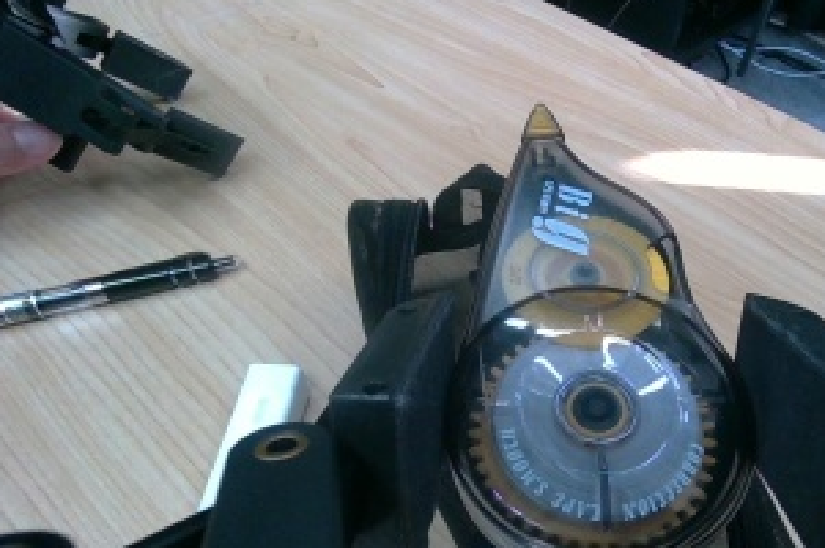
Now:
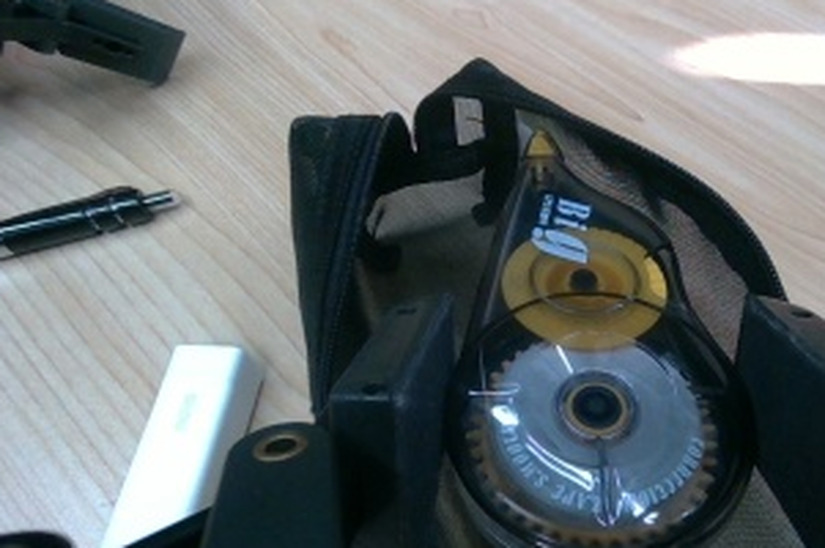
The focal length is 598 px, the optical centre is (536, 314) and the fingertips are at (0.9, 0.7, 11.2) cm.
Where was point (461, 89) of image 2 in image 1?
[469, 183]
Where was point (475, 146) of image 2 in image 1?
[475, 225]
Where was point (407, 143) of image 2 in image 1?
[427, 223]
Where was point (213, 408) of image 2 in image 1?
[280, 408]
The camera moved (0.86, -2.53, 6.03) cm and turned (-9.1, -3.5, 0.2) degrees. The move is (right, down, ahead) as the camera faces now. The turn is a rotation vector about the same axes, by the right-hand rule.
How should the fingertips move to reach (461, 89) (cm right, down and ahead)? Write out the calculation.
Same point in image 1: (469, 183)
Lens distortion: small
Without the rotation = (469, 183) rotated by (9.1, 3.5, -0.2) degrees = (503, 80)
Shift in x = 503 - 461 = 42 px
Pixels from centre = 503 - 536 = -33 px
Depth = (focal length · move right - pixels from centre · move ahead) / shift = (598 · 0.86 - (-33) · 6.03) / 42 = (514.28 - (-198.99)) / 42 = 713.27 / 42 = 17.0 cm
Right of the camera = (x - centre x) · depth / focal length = (461 - 536) · 17.0 / 598 = -2.1 cm
Down from the camera = (y - centre y) · depth / focal length = (89 - 314) · 17.0 / 598 = -6.4 cm
Offset = (right, down, depth) - fingertips = (-2.1, -6.4, 17.0) - (0.9, 0.7, 11.2) = (-3.0, -7.1, 5.8) cm
If I closed now, would that point be between the fingertips? no
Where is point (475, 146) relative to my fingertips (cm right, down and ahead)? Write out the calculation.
Same point in image 1: (475, 225)
Lens distortion: small
Without the rotation = (475, 225) rotated by (9.1, 3.5, -0.2) degrees = (510, 125)
Shift in x = 510 - 475 = 35 px
Pixels from centre = 510 - 536 = -26 px
Depth = (focal length · move right - pixels from centre · move ahead) / shift = (598 · 0.86 - (-26) · 6.03) / 35 = (514.28 - (-156.78)) / 35 = 671.06 / 35 = 19.2 cm
Right of the camera = (x - centre x) · depth / focal length = (475 - 536) · 19.2 / 598 = -2.0 cm
Down from the camera = (y - centre y) · depth / focal length = (146 - 314) · 19.2 / 598 = -5.4 cm
Offset = (right, down, depth) - fingertips = (-2.0, -5.4, 19.2) - (0.9, 0.7, 11.2) = (-2.9, -6.1, 8.0) cm
If I closed now, would that point be between the fingertips? no
